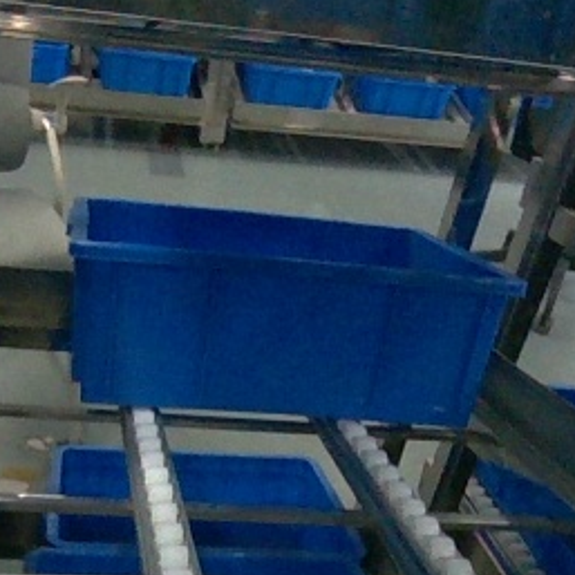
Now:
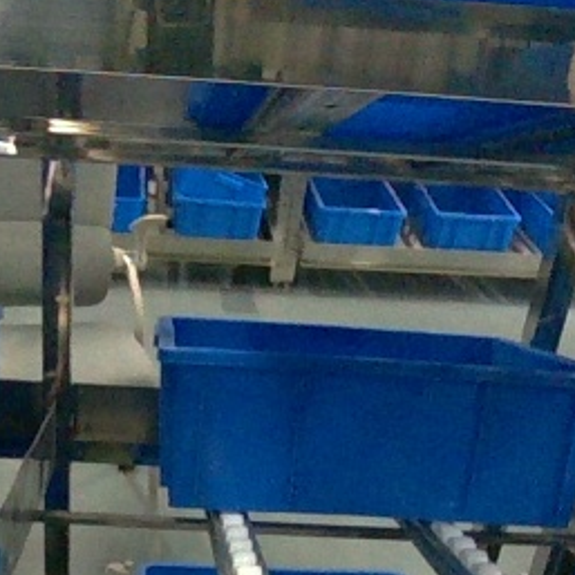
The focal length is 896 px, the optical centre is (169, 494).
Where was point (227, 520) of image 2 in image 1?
[137, 417]
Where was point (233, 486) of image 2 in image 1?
[145, 383]
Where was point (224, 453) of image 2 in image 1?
[136, 350]
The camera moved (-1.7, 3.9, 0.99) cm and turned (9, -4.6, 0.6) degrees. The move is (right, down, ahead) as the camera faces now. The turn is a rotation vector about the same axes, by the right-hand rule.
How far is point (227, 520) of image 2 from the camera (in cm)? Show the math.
Match in image 1: (137, 417)
Lens distortion: small
Without the rotation = (137, 417) rotated by (-9, 4.6, -0.6) degrees = (209, 558)
Shift in y = 558 - 520 = 38 px
Pixels from centre = 558 - 494 = 64 px
Depth = (focal length * move down - pixels from centre * move ahead) / shift = (896 * 3.9 - 64 * 0.99) / 38 = (3494.4 - 63.36) / 38 = 3431.04 / 38 = 90.3 cm
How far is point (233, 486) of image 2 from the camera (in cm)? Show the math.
Match in image 1: (145, 383)
Lens distortion: small
Without the rotation = (145, 383) rotated by (-9, 4.6, -0.6) degrees = (217, 524)
Shift in y = 524 - 486 = 38 px
Pixels from centre = 524 - 494 = 30 px
Depth = (focal length * move down - pixels from centre * move ahead) / shift = (896 * 3.9 - 30 * 0.99) / 38 = (3494.4 - 29.7) / 38 = 3464.7 / 38 = 91.2 cm
